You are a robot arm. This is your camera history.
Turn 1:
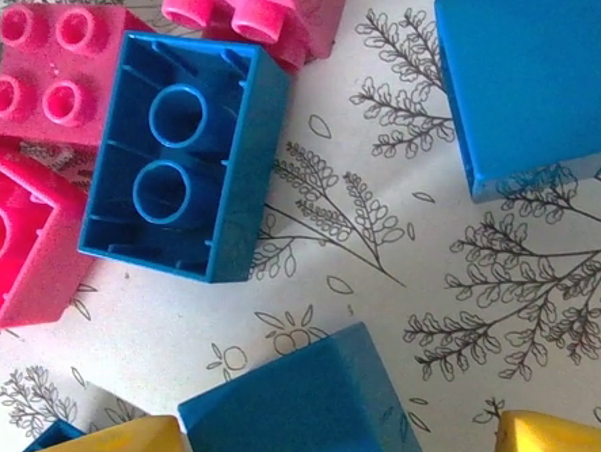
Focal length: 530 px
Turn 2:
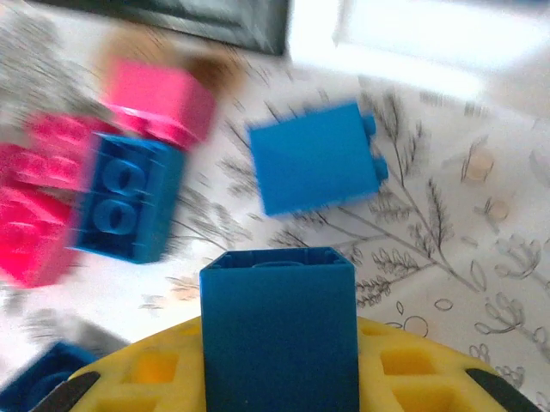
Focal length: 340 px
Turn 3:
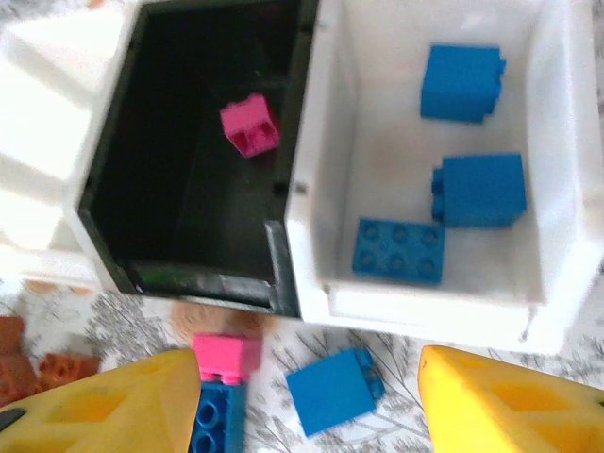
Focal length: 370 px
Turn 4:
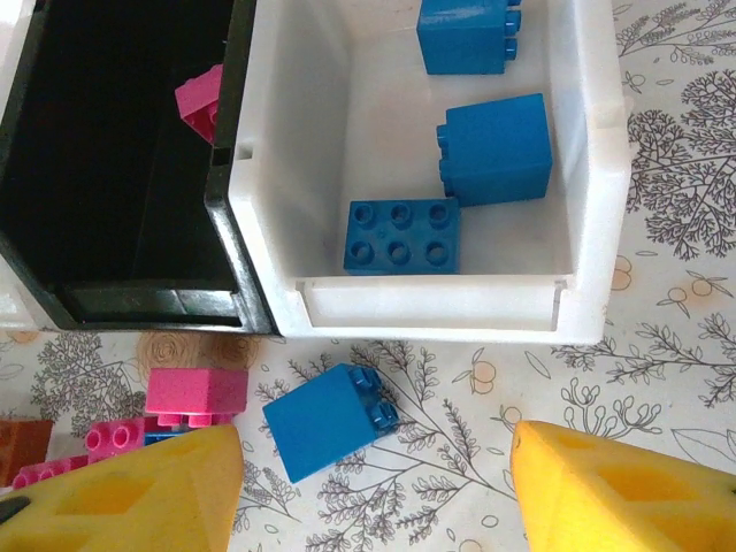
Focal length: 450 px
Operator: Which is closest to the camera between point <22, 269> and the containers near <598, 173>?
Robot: containers near <598, 173>
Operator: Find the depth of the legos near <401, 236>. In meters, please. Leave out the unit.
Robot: 0.190
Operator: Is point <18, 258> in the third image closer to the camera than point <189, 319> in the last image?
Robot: no
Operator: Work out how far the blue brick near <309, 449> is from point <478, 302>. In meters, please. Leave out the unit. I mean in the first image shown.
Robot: 0.049
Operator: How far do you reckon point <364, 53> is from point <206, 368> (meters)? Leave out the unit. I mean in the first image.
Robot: 0.083
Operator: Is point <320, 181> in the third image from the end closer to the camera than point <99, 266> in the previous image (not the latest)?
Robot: yes
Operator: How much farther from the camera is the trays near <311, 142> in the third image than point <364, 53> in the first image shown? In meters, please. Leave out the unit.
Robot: 0.048
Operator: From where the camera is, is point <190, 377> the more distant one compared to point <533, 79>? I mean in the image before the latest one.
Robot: no
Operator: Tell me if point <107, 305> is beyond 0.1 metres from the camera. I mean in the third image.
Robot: yes
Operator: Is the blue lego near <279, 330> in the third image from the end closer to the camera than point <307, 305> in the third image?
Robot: yes
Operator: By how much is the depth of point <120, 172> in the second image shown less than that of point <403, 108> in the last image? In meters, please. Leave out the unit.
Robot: 0.092
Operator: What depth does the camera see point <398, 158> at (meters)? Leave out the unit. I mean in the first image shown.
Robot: 0.118
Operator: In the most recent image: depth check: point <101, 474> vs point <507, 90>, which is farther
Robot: point <507, 90>
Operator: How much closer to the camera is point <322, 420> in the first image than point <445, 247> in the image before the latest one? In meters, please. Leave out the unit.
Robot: 0.129
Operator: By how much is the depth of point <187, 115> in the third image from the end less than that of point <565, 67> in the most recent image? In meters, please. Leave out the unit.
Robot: 0.024
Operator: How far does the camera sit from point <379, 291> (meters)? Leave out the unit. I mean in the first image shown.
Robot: 0.117
